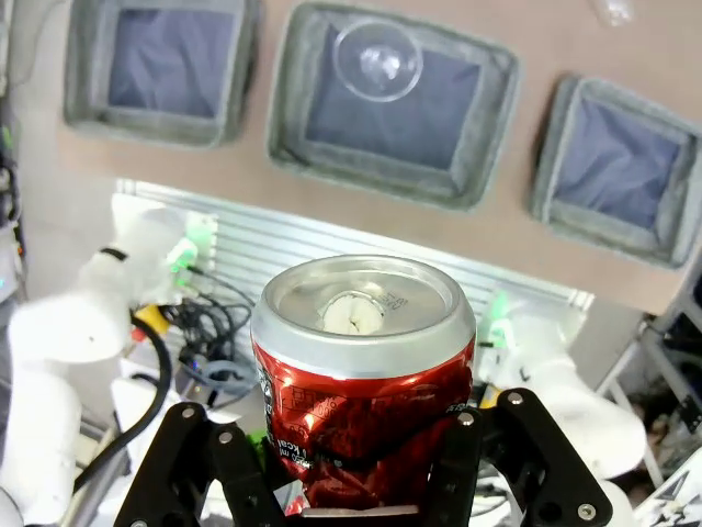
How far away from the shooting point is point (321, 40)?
0.47 m

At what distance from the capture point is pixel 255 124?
1.779 feet

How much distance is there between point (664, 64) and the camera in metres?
0.41

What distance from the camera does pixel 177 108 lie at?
530 millimetres

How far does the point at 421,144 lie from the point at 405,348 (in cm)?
48.1

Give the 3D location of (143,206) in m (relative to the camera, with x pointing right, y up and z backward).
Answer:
(-0.431, 0.137, -0.767)

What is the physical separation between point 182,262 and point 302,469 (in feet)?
2.42

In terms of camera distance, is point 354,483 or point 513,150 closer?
point 354,483

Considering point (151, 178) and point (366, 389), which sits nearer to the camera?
point (366, 389)

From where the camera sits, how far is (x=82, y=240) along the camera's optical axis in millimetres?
1710

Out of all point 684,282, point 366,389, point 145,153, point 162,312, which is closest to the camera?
point 366,389

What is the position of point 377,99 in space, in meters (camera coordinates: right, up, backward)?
(0.040, 0.231, -0.506)

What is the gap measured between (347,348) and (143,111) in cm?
60.3

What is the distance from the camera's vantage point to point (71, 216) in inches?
65.09

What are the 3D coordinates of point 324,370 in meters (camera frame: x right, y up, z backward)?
(-0.006, -0.024, -0.098)

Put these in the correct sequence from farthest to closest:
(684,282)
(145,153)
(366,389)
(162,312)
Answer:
(684,282) > (162,312) > (145,153) > (366,389)

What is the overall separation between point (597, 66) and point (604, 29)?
0.06 meters

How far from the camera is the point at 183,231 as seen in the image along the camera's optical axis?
77.6 centimetres

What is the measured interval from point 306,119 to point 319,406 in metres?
0.49

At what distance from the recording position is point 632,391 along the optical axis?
70.63 inches

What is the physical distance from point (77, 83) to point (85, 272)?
310mm

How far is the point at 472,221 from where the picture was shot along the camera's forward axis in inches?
22.81

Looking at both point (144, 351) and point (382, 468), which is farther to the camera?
point (144, 351)
